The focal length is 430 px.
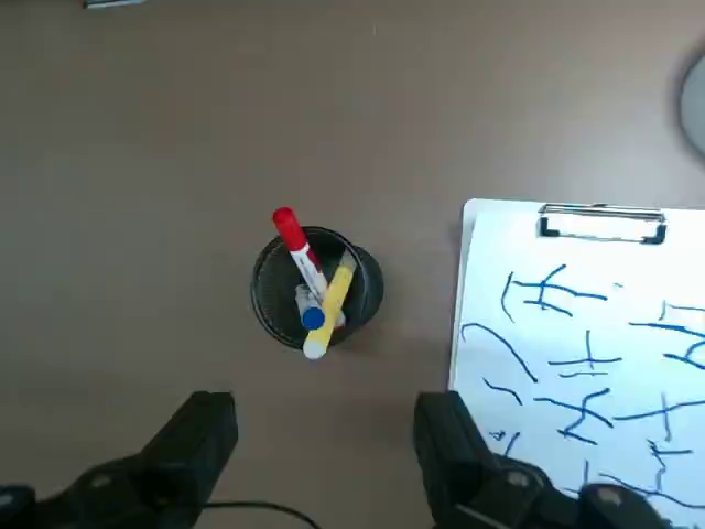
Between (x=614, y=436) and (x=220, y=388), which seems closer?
(x=614, y=436)

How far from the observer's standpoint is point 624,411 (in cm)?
34.5

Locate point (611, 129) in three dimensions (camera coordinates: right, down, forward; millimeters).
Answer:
(216, -118, 357)

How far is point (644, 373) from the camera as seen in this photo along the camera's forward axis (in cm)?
34.3

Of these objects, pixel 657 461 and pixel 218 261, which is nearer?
pixel 657 461

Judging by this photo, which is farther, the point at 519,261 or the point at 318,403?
the point at 318,403

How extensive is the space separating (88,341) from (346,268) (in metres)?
0.314

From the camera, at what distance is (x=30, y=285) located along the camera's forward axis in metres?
0.478

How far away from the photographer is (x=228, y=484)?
0.419m

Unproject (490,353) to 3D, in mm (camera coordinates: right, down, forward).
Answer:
(117, 73, 368)

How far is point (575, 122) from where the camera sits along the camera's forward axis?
0.363 metres

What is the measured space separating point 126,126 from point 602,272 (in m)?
0.493

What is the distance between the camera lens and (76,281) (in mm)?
465

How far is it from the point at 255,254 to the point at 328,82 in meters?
0.182

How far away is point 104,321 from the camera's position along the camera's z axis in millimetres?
456

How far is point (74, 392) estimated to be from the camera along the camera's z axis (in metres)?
0.460

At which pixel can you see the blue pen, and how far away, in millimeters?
(313,317), 272 millimeters

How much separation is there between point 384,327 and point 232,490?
0.732 feet
